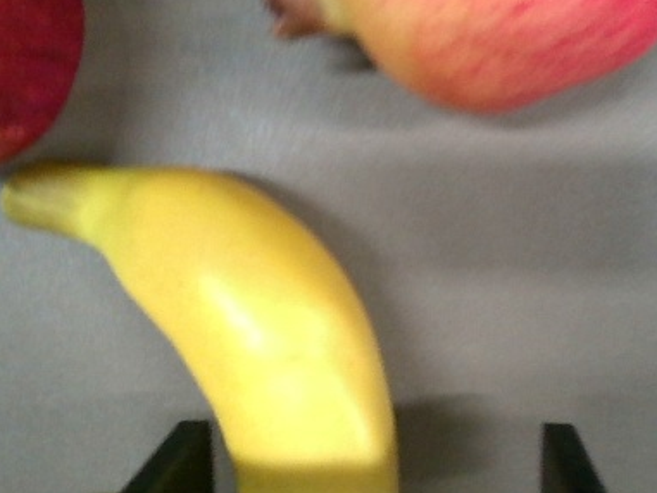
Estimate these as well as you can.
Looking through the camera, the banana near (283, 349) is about 13.7 cm away.
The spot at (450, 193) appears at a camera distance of 16.6 cm.
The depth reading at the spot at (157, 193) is 14.8 cm.
